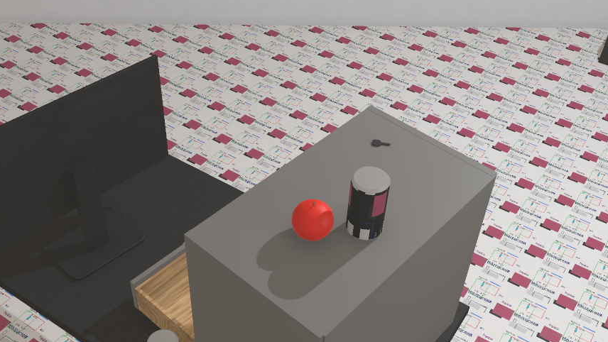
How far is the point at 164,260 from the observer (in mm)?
1674

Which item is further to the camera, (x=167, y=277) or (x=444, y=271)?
(x=167, y=277)

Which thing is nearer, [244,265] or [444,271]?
[244,265]

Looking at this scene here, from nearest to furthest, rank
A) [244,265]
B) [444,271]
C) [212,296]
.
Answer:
[244,265] < [212,296] < [444,271]

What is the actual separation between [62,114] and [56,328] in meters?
1.08

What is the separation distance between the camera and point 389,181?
119.6 cm

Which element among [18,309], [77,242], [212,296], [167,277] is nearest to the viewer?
[212,296]

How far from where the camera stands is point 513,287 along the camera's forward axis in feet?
8.49

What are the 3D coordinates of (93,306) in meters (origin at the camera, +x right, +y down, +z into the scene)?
(-0.503, 0.323, 1.704)

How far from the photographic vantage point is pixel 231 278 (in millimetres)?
1206

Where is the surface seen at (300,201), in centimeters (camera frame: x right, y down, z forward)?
(-0.6, 5.6, 132.3)

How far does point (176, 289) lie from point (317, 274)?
0.64 metres

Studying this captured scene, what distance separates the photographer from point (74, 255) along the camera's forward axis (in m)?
1.81

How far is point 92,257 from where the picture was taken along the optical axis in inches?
70.98

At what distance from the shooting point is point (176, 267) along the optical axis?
1704 mm

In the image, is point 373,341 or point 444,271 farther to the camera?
point 444,271

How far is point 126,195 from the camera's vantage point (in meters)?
1.99

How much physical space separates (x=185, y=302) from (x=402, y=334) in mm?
549

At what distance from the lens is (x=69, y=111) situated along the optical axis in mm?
1574

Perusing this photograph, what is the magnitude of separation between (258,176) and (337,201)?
65.83 inches

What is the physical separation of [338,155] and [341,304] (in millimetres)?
371

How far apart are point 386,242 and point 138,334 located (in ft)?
2.31

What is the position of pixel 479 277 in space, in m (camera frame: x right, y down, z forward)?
(0.644, 0.392, 2.617)
